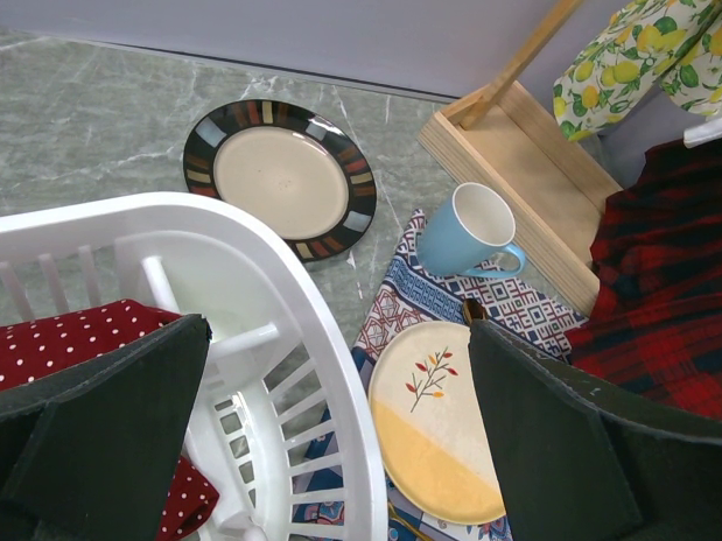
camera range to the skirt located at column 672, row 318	0.512 meters
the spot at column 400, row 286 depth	0.540 meters
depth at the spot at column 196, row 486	0.325 meters
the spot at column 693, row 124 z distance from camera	0.801 meters
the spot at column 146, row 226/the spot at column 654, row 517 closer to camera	the spot at column 654, row 517
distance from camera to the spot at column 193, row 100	0.550 meters
